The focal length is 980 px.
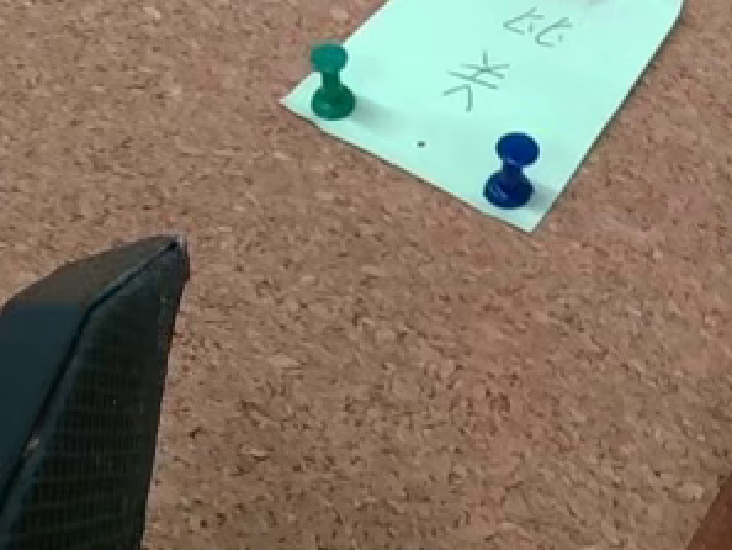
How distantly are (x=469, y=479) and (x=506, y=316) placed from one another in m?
0.027

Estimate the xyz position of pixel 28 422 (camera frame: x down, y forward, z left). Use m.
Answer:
(0.010, 0.068, 0.023)

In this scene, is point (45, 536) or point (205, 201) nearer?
point (45, 536)

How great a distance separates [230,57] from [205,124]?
19mm

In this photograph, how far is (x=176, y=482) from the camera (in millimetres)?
130

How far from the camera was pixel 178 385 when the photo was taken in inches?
5.47

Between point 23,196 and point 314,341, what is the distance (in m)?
0.055

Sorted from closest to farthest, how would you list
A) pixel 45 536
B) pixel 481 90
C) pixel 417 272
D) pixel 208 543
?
pixel 45 536
pixel 208 543
pixel 417 272
pixel 481 90

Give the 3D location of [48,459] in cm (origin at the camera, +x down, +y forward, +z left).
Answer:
(1.2, 6.7, 2.2)

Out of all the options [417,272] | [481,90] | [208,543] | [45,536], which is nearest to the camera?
[45,536]

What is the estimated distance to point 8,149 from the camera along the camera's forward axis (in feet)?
0.538

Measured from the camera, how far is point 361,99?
17.5 centimetres

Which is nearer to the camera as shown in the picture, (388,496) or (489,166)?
(388,496)

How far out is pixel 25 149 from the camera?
0.164 meters

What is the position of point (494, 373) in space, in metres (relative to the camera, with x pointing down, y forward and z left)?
(0.014, 0.142, -0.019)

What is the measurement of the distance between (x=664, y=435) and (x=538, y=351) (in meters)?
0.021

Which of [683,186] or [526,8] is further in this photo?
[526,8]

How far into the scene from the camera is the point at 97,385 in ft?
0.254

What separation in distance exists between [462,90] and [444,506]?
0.081 meters

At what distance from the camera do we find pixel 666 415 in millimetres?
139

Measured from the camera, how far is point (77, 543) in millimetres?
73

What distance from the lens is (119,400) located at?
0.083 m

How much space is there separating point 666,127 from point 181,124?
8.8 centimetres
